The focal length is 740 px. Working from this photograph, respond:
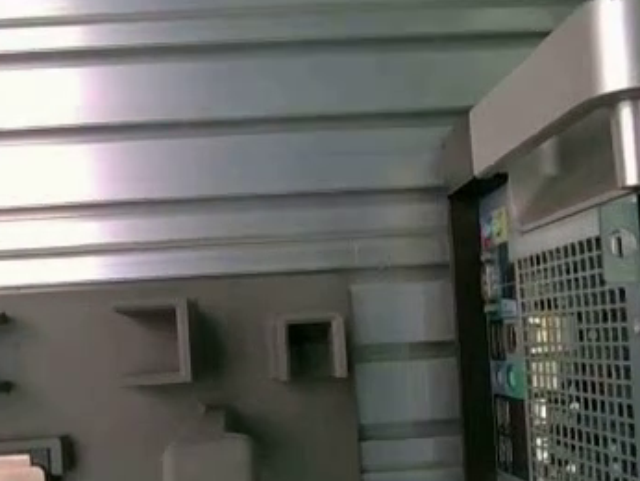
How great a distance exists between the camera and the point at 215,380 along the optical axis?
0.356 m

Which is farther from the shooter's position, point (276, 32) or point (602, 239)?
point (276, 32)

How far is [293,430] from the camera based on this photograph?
1.173 feet

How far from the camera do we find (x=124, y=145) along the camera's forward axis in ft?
1.226

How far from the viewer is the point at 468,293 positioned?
0.364 metres

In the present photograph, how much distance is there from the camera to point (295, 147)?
38.4 centimetres

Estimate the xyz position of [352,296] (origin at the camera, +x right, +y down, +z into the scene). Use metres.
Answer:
(0.016, 0.029, 0.376)

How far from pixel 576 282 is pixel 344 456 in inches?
5.82

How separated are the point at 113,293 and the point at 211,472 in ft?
0.534

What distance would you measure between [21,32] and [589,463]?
1.086 feet

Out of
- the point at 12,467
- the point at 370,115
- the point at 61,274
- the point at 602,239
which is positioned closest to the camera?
the point at 602,239

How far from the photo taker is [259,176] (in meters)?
0.380

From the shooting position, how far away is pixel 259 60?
1.273ft

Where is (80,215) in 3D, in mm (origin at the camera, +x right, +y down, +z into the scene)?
(-121, -13, 366)

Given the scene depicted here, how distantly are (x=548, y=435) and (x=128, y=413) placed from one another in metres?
0.193

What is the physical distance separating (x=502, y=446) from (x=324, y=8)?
0.238 m

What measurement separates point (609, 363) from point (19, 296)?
26.5 cm

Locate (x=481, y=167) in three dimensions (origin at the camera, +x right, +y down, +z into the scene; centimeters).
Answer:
(6.8, -3.0, 32.4)

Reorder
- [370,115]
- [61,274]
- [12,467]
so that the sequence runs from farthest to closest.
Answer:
[370,115] > [61,274] > [12,467]

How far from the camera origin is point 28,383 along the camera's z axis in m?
0.345

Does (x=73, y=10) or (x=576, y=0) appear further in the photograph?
(x=576, y=0)

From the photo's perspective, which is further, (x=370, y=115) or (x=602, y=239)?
(x=370, y=115)

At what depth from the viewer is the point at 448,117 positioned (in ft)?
1.298
